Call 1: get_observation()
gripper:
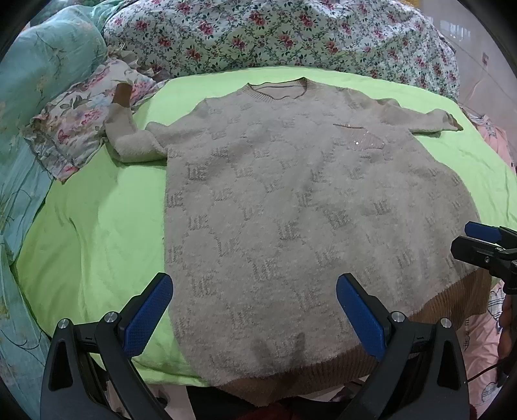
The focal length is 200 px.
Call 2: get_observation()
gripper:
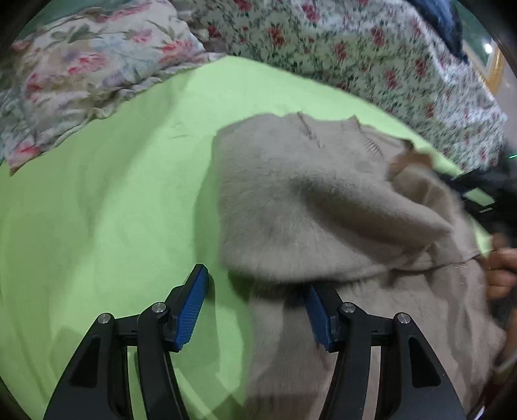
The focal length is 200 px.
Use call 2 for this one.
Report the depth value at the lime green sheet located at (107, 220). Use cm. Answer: 15.8 centimetres
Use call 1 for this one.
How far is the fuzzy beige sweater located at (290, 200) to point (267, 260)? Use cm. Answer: 8.6 centimetres
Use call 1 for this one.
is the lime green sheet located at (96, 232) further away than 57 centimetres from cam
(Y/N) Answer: N
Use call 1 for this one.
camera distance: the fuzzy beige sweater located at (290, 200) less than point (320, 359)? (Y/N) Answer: N
